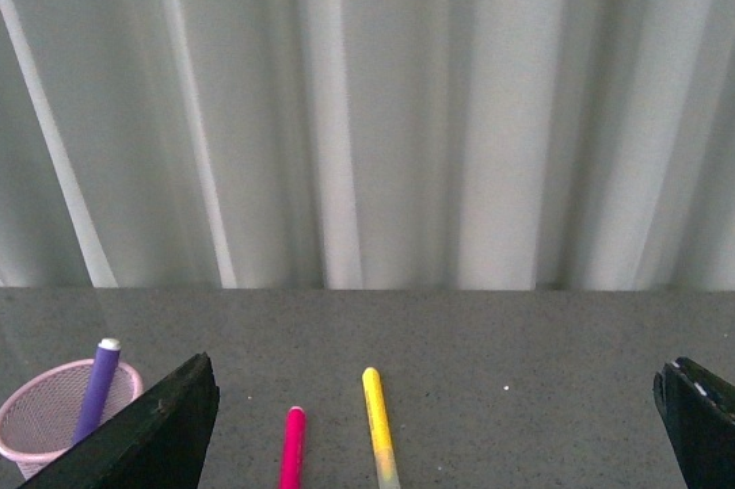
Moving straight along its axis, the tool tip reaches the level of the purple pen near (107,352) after 17.8 cm.
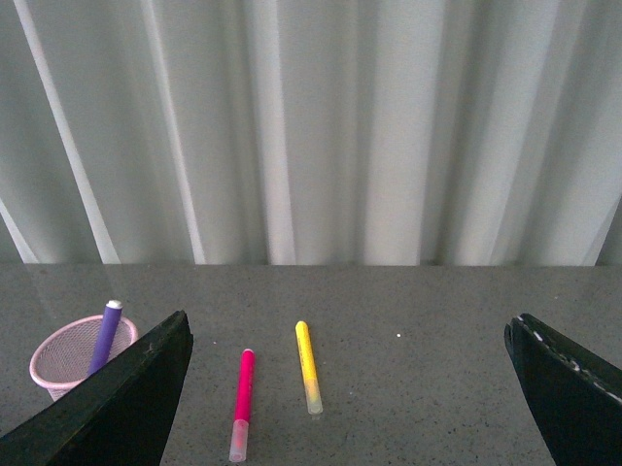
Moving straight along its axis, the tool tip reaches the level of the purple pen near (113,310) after 18.8 cm.
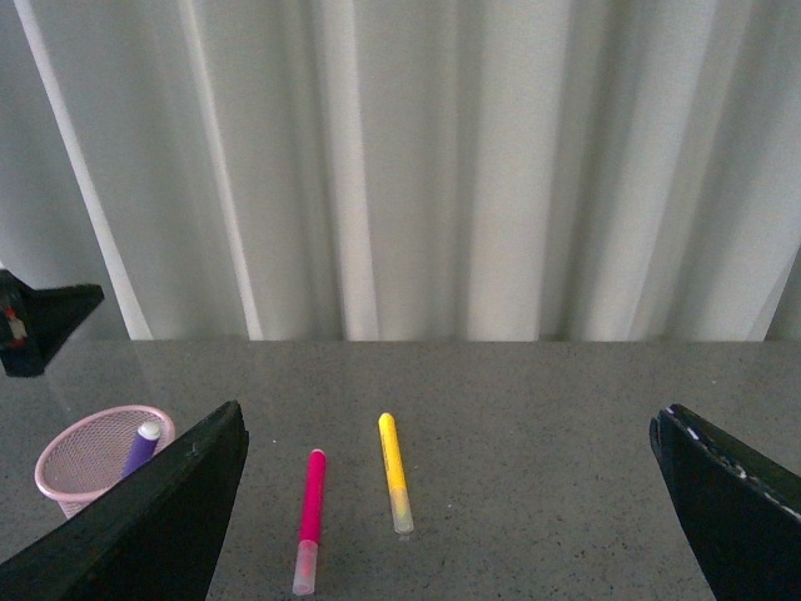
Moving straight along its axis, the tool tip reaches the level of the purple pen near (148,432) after 19.4 cm.
